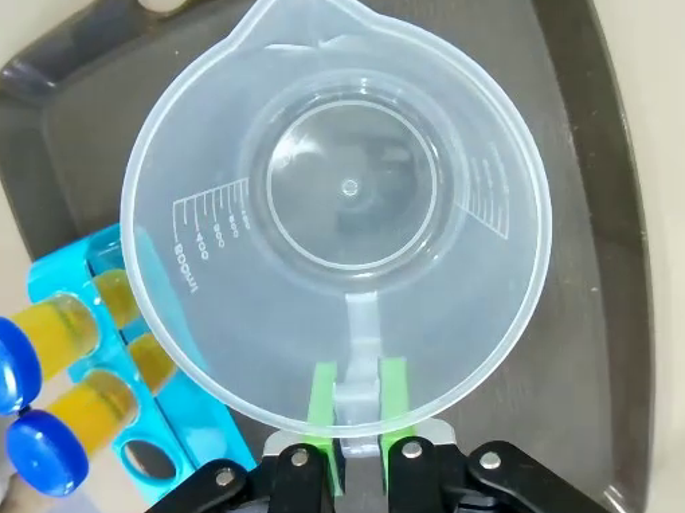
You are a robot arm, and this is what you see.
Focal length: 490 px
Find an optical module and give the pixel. I don't see an optical module.
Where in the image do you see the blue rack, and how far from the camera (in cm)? (161,395), 20.8 centimetres
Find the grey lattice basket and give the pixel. This photo doesn't show any grey lattice basket.
